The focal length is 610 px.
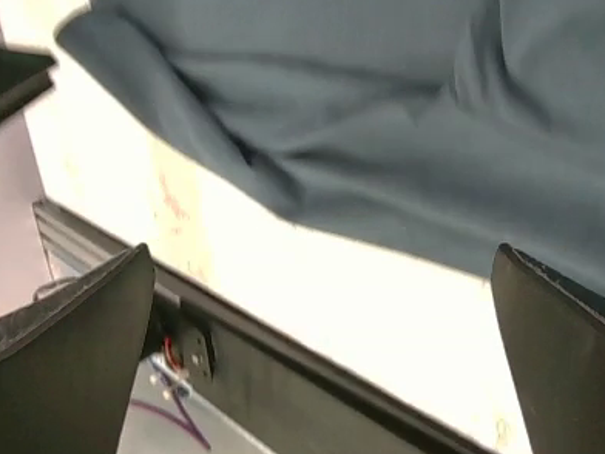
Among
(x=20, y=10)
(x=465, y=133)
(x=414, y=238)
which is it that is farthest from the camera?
(x=20, y=10)

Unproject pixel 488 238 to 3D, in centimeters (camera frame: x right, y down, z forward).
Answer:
(10.0, 0.6, 32.0)

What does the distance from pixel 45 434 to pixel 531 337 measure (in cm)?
9.1

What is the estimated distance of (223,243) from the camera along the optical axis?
0.524 meters

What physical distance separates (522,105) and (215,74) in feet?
0.785

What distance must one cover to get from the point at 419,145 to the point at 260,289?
22.7 cm

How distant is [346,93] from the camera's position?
352mm

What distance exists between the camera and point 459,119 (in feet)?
0.994

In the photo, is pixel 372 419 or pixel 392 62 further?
pixel 372 419

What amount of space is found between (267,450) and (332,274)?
10.07 inches

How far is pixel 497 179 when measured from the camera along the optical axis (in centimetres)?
30.1

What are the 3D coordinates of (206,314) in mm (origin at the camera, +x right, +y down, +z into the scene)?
(-91, 82, 588)

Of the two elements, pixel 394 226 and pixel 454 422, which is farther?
pixel 454 422

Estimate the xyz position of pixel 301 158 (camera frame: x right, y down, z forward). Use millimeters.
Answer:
(0, -46, 405)

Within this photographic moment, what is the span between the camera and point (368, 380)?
450 millimetres

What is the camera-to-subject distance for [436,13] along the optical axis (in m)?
0.289

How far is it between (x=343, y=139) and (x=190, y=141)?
16.4cm

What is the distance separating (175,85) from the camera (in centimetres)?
47.5

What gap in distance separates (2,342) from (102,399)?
0.032 m

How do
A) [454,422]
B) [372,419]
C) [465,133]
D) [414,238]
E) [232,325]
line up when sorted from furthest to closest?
1. [232,325]
2. [372,419]
3. [454,422]
4. [414,238]
5. [465,133]

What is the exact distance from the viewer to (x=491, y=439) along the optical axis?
0.378 m

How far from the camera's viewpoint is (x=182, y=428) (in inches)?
29.00

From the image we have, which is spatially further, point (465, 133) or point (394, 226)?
point (394, 226)
